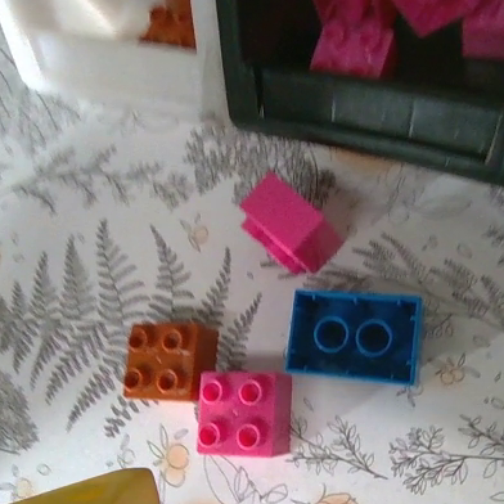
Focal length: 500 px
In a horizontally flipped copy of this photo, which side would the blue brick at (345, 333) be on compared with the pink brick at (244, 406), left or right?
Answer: left
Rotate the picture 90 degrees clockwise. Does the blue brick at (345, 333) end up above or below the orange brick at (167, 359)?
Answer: below
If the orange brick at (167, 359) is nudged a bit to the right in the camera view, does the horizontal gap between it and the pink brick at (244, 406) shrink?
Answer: yes
